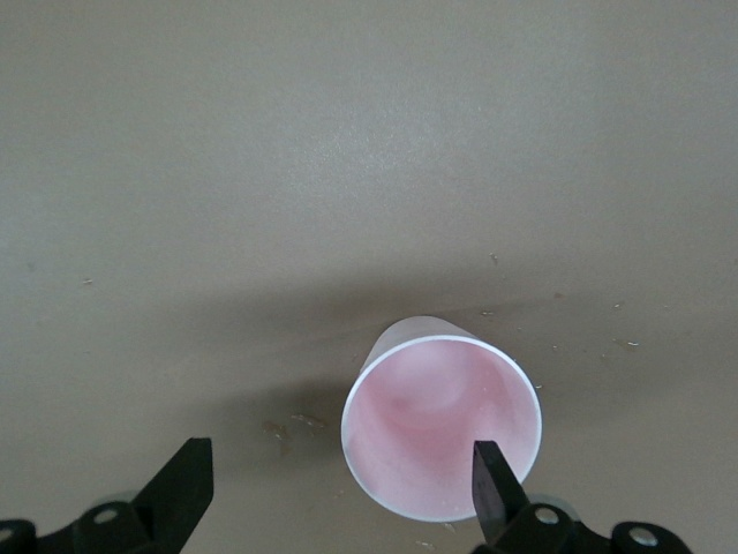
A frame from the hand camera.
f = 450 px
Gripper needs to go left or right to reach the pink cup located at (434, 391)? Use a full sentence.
In the photo, the pink cup located at (434, 391) is found to the right of the gripper.
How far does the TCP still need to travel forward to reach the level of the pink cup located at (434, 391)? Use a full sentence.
Along where the gripper points, the separation between its tips and the pink cup located at (434, 391) is 81mm.
